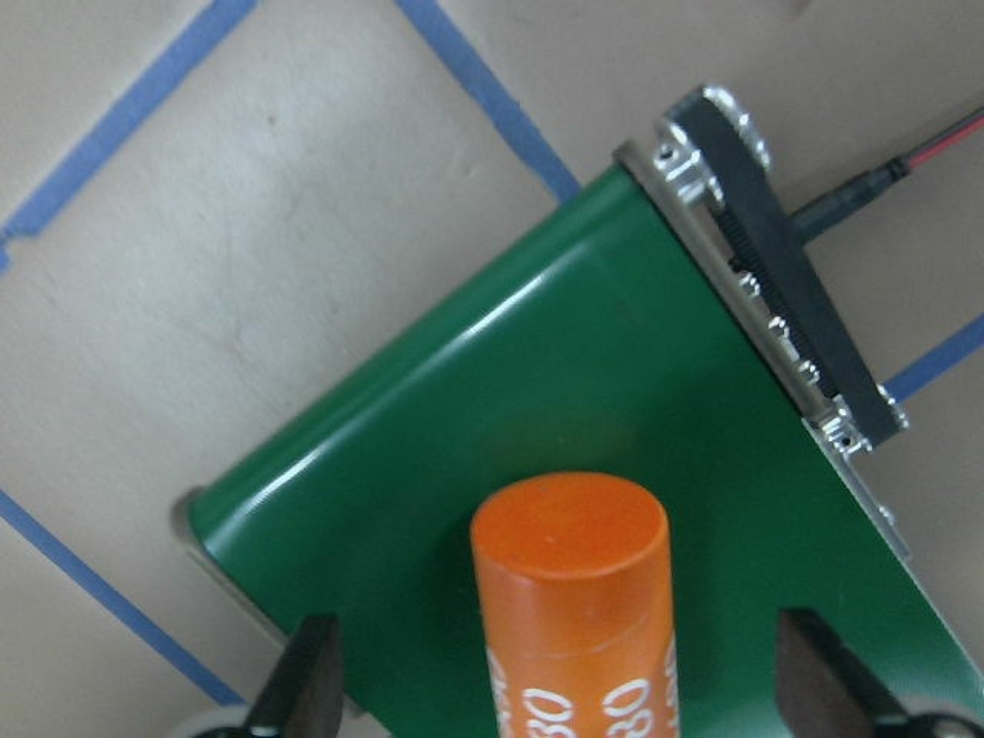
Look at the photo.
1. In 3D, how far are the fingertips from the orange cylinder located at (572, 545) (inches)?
0.8 inches
